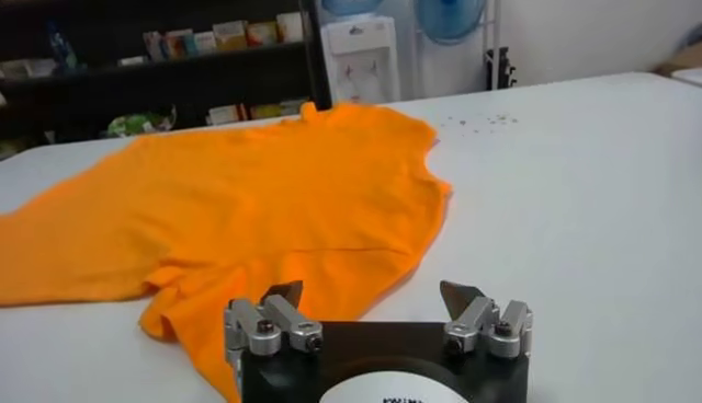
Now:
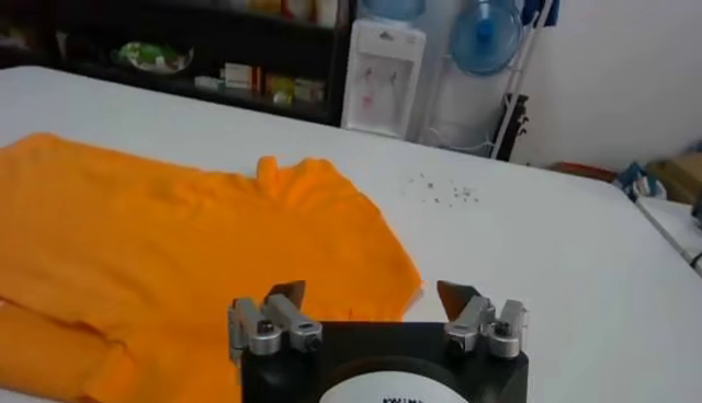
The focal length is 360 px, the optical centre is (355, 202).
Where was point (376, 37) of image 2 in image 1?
[346, 35]
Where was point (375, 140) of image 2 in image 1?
[389, 106]
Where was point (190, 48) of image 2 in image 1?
[171, 108]
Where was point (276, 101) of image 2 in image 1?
hidden
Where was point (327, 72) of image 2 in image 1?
[309, 86]
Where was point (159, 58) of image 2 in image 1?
[146, 124]
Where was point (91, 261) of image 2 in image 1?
[164, 270]
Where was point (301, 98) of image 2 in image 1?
hidden
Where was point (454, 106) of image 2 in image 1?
[439, 80]
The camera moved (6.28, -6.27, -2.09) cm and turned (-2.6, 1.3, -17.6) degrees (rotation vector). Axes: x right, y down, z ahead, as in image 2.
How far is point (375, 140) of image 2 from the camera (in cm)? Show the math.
In image 1: (389, 106)
Lens distortion: small
Without the rotation = (389, 106) rotated by (2.6, -1.3, 17.6) degrees = (411, 103)
Shift in y = 103 - 140 = -37 px
Pixels from centre = 103 - 202 = -99 px
Depth = (focal length * move down - pixels from centre * move ahead) / shift = (360 * (-6.27) - (-99) * (-2.09)) / (-37) = (-2257.2 - 206.91) / (-37) = -2464.11 / (-37) = 66.6 cm
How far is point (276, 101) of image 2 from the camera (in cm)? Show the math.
In image 1: hidden, so can't triangulate
Depth: about 174.2 cm
